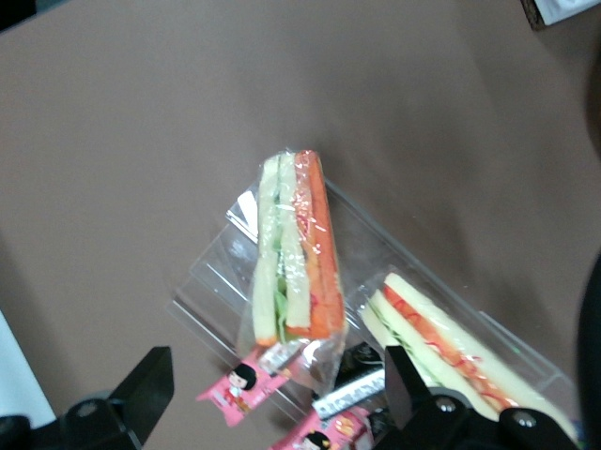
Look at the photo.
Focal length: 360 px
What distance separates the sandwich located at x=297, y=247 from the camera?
221 millimeters.
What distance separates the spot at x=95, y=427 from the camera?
88 millimeters.
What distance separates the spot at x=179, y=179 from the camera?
442 millimeters.
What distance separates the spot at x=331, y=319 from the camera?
204 millimeters.
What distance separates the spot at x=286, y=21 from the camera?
415 millimeters.
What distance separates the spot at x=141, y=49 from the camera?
427 millimeters.
